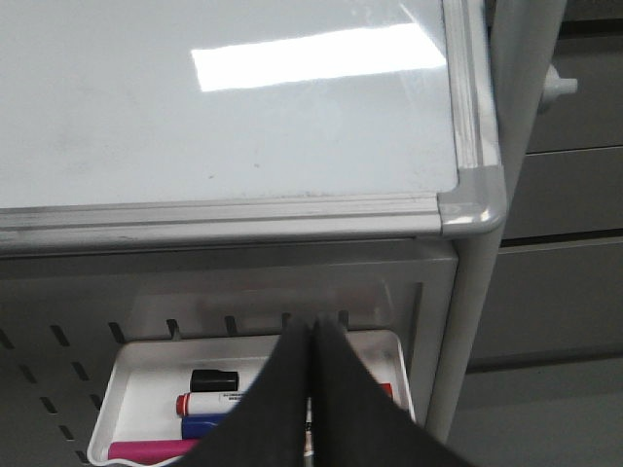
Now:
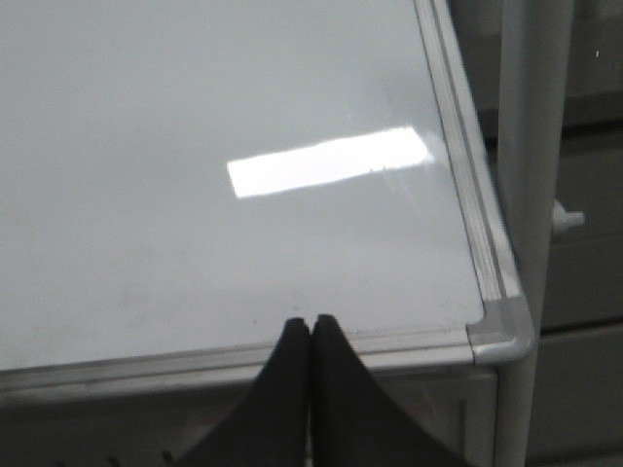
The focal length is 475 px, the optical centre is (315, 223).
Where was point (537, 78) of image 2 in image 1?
out of view
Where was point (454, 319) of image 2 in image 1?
[425, 187]
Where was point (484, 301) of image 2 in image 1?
[459, 169]
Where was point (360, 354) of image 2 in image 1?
[324, 217]
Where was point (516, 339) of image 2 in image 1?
[487, 209]
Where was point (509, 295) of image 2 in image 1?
[486, 163]
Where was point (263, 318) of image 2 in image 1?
[220, 174]
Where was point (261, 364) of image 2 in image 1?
[216, 221]
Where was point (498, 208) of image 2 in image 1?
[488, 70]
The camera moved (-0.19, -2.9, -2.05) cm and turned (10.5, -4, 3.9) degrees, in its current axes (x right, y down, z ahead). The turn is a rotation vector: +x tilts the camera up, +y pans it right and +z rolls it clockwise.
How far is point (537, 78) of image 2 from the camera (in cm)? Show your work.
Same point in image 1: out of view, so can't triangulate
Depth by eye ≈ 20.6 cm
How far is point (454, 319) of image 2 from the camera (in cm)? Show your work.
Same point in image 1: (425, 187)
Lens distortion: small
Without the rotation = (425, 187) rotated by (-10.5, 4, -3.9) degrees = (461, 266)
Parallax in y = 266 - 319 = -53 px
Pixels from centre = 266 - 223 = 43 px
Depth = (focal length × move down - pixels from centre × move ahead) / parallax = (475 × (-2.9) - 43 × (-2.05)) / (-53) = (-1377.5 - (-88.15)) / (-53) = -1289.35 / (-53) = 24.3 cm
